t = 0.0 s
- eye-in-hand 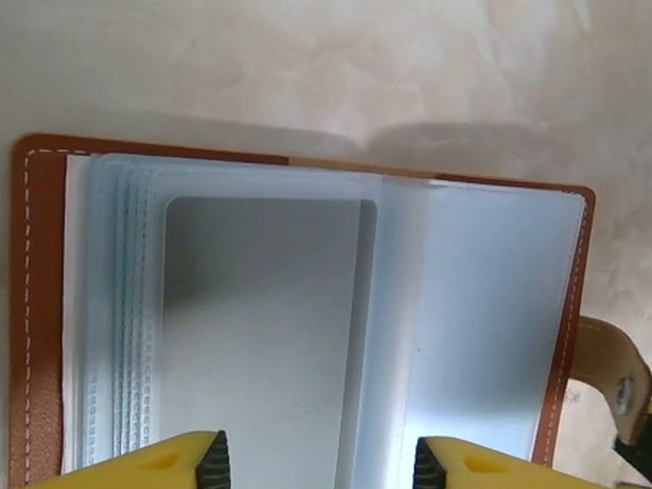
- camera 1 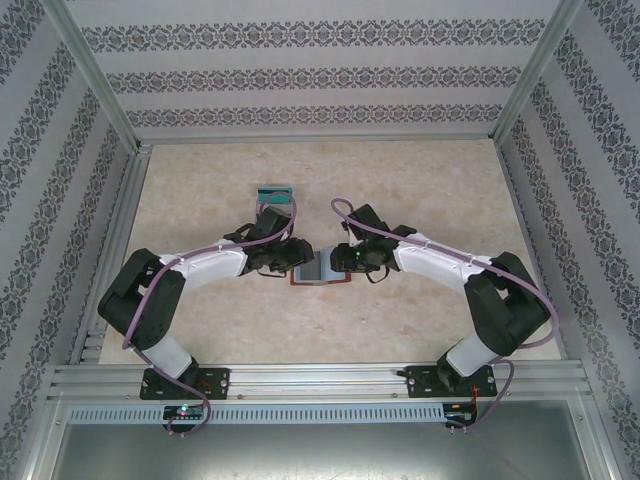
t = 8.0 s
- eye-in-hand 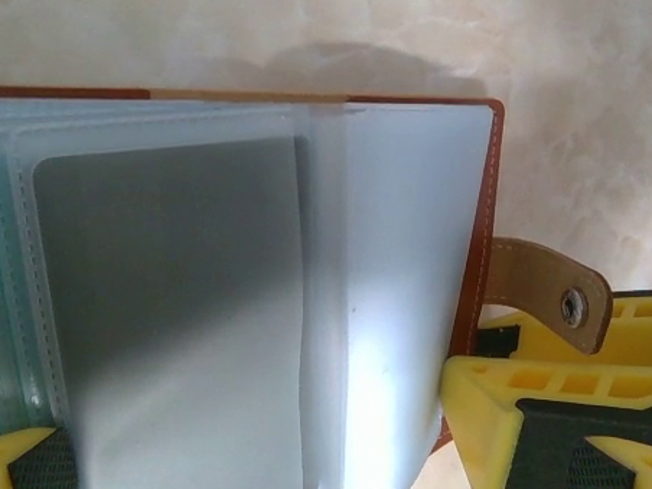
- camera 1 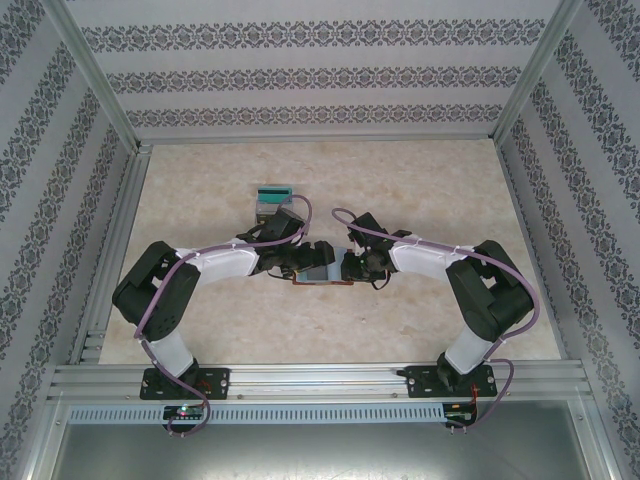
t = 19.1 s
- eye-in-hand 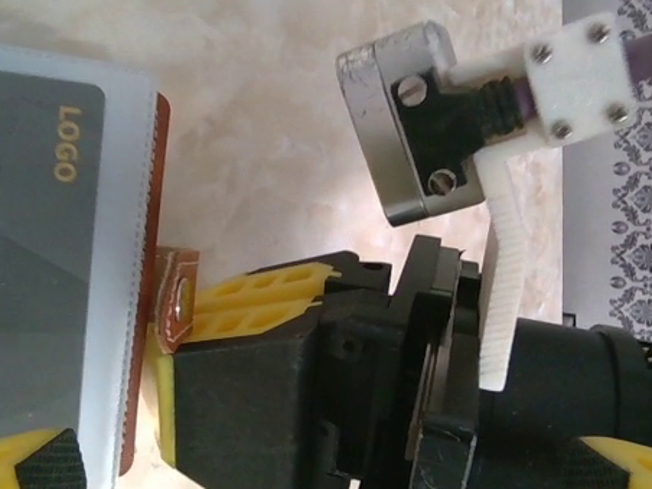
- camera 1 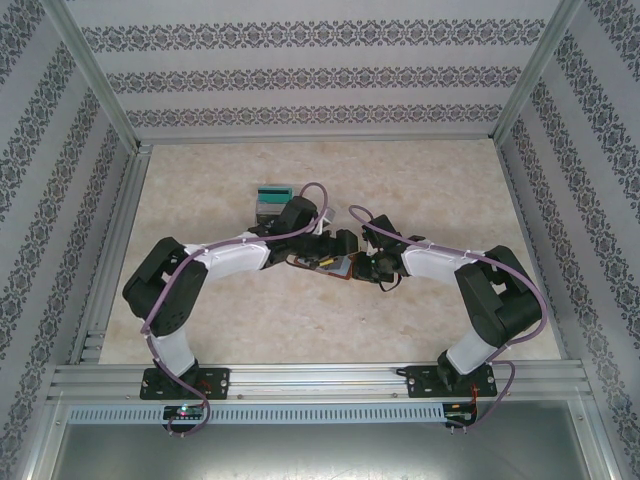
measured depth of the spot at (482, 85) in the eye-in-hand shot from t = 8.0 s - 16.6 centimetres.
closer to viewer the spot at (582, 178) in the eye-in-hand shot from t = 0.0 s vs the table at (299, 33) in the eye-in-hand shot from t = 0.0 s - The table at (299, 33) in the eye-in-hand shot from t = 0.0 s.
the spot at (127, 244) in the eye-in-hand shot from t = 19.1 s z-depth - 13.9 centimetres.
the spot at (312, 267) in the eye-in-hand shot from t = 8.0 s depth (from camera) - 12.1 centimetres.
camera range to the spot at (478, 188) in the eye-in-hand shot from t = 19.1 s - 11.5 centimetres.
